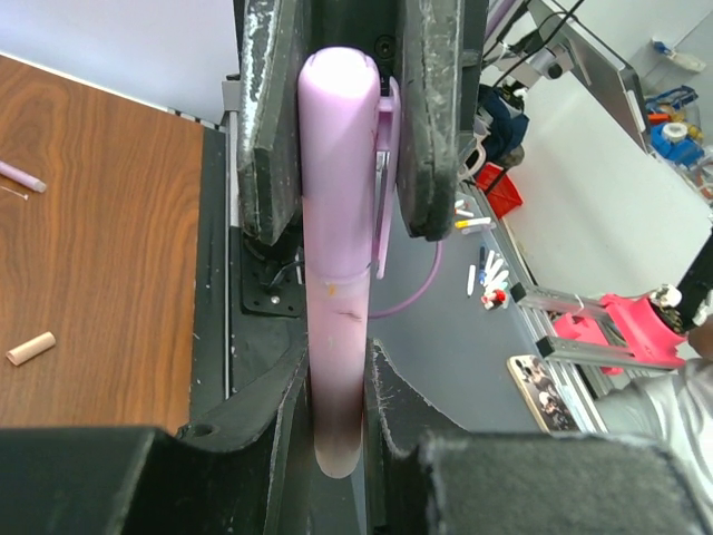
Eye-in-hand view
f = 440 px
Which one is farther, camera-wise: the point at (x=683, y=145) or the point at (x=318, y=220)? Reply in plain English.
I'd go with the point at (x=683, y=145).
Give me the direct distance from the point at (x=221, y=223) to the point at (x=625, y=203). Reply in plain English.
228.3 cm or so.
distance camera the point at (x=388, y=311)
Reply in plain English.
Somewhere near 58.3 cm.
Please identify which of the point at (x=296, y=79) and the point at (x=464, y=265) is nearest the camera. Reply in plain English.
The point at (x=296, y=79) is nearer the lens.
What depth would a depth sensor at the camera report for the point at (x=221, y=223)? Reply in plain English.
54.5 cm from the camera.
